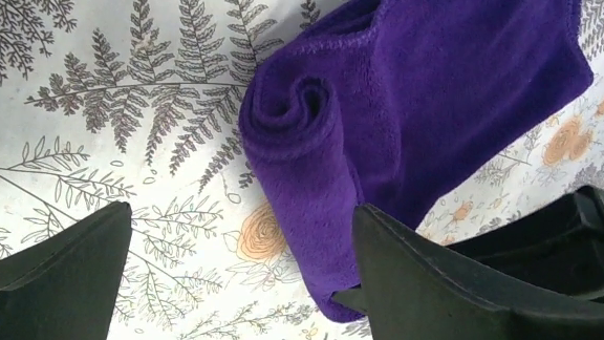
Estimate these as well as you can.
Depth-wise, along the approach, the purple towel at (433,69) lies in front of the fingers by 10.4cm.
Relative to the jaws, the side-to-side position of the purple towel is 9.9cm right.
